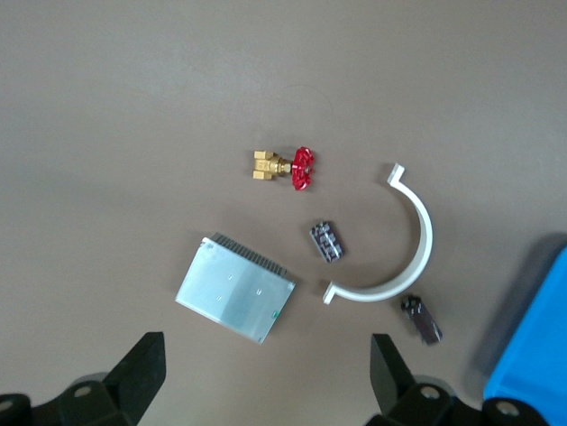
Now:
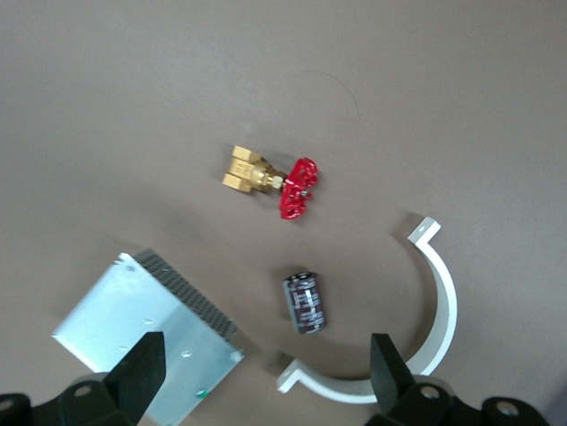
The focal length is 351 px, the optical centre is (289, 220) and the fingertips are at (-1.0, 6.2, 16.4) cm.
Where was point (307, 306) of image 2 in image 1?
[328, 243]
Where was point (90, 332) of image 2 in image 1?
[197, 292]
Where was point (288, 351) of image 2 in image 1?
[325, 277]
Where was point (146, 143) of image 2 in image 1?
[195, 164]
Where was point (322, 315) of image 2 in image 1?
[339, 247]
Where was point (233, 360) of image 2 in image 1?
[289, 288]
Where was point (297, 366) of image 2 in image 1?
[332, 285]
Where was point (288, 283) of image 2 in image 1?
[312, 232]
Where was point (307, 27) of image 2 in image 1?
[282, 56]
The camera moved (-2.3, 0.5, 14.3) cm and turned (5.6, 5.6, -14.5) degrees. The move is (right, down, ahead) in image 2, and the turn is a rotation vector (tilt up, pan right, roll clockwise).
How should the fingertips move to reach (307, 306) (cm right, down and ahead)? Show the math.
Match in image 1: (328, 243)
Lens distortion: small
Corrected for the turn = (328, 243) rotated by (-5.6, -5.6, 14.5) degrees = (283, 282)
Disparity in x = 283 - 307 = -24 px
Pixels from centre = 283 - 289 = -6 px
Depth = (focal length · move right - pixels from centre · move ahead) / disparity = (351 · (-2.3) - (-6) · 14.3) / (-24) = (-807.3 - (-85.8)) / (-24) = -721.5 / (-24) = 30.1 cm
Right of the camera = (x - centre x) · depth / focal length = (307 - 289) · 30.1 / 351 = 1.5 cm
Down from the camera = (y - centre y) · depth / focal length = (306 - 220) · 30.1 / 351 = 7.4 cm
Offset = (right, down, depth) - fingertips = (1.5, 7.4, 30.1) - (-1.0, 6.2, 16.4) = (2.5, 1.2, 13.7) cm
Between the fingers? no
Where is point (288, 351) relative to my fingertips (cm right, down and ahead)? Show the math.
Match in image 1: (325, 277)
Lens distortion: small
Corrected for the turn = (325, 277) rotated by (-5.6, -5.6, 14.5) degrees = (271, 315)
Disparity in y = 315 - 351 = -36 px
Pixels from centre = 315 - 220 = 95 px
Depth = (focal length · move down - pixels from centre · move ahead) / disparity = (351 · 0.5 - 95 · 14.3) / (-36) = (175.5 - 1358.5) / (-36) = -1183 / (-36) = 32.9 cm
Right of the camera = (x - centre x) · depth / focal length = (288 - 289) · 32.9 / 351 = -0.1 cm
Down from the camera = (y - centre y) · depth / focal length = (351 - 220) · 32.9 / 351 = 12.3 cm
Offset = (right, down, depth) - fingertips = (-0.1, 12.3, 32.9) - (-1.0, 6.2, 16.4) = (0.9, 6.1, 16.5) cm
Between the fingers? no
